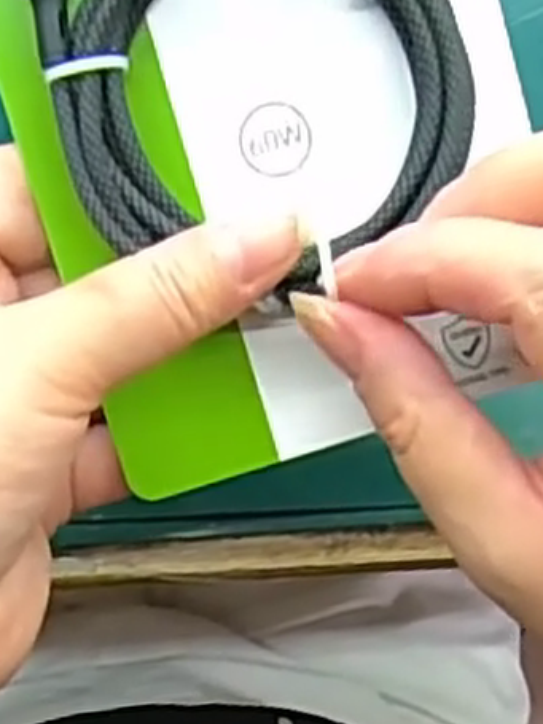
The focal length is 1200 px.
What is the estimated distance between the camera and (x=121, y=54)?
23.6 cm

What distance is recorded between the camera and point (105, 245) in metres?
0.23

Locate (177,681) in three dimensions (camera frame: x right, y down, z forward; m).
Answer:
(-0.033, 0.114, 0.417)

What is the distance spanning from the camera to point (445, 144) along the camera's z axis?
0.772 feet

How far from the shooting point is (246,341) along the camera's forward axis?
0.816 feet

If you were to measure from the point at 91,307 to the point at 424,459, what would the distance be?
0.217 ft

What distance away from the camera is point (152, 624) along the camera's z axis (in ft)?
1.58

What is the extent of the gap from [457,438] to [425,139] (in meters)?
0.06

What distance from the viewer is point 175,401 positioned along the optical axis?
0.813 ft

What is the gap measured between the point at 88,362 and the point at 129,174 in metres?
0.05

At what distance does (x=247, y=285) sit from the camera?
0.23m

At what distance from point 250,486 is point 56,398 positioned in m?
0.12

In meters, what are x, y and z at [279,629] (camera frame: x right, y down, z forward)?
(0.003, 0.110, 0.484)

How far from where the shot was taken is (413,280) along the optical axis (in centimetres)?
20.9

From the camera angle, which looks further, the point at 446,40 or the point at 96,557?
the point at 96,557

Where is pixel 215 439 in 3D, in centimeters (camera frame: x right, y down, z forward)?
(-1.2, 1.6, 24.8)

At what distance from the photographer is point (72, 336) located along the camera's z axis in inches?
8.20

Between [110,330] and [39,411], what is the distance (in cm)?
2.0

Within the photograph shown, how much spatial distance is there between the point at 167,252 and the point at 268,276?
0.065 ft
